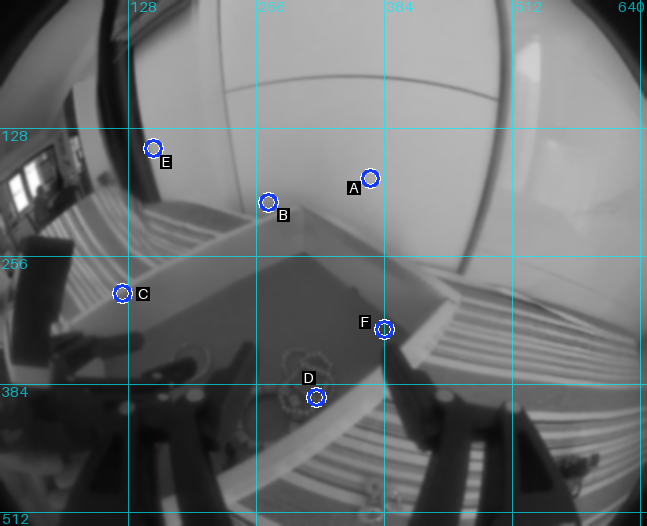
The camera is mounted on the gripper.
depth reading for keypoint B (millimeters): 525
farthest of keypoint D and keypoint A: keypoint A
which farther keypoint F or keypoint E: keypoint E
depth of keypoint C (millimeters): 280
